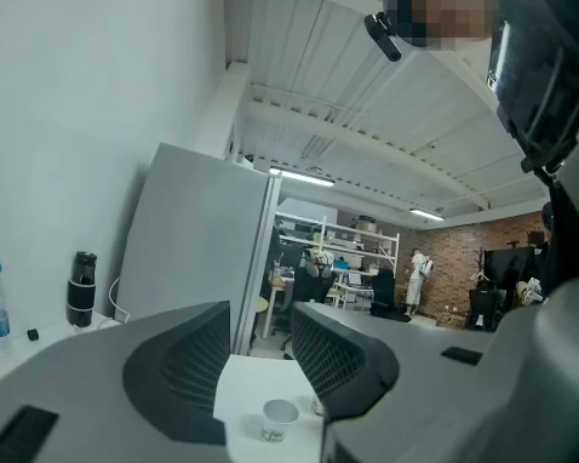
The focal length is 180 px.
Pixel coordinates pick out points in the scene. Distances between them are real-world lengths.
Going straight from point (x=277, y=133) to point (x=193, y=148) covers 1.9 metres.
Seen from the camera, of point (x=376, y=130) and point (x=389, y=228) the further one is point (x=389, y=228).
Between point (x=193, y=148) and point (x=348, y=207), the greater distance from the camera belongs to point (x=348, y=207).
